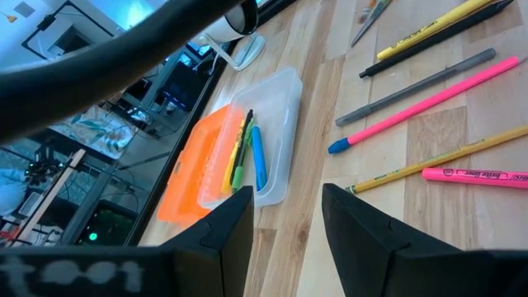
Input: I want to know the distance between the gripper fingertips and the lid at [194, 168].
A: 42.6cm B: 18.4cm C: 28.0cm
Output: A
